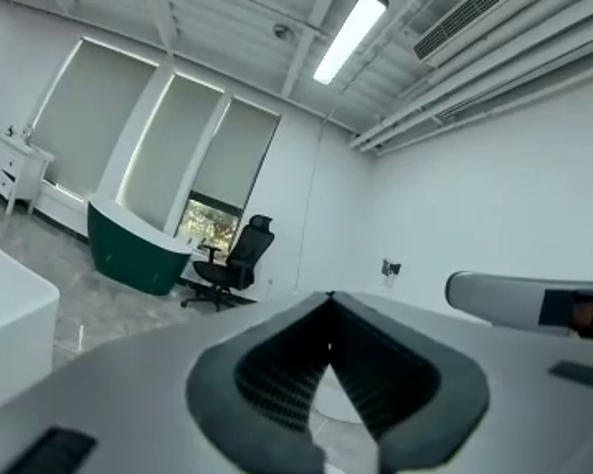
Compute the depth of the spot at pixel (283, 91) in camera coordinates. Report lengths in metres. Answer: approx. 2.69 meters
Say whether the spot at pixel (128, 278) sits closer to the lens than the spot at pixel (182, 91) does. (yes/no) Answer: yes
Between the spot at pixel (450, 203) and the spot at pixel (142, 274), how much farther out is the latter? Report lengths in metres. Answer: approx. 0.47 meters
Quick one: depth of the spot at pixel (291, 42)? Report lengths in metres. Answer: approx. 1.95 meters
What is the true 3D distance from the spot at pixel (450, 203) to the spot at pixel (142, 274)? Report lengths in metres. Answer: approx. 2.87 meters
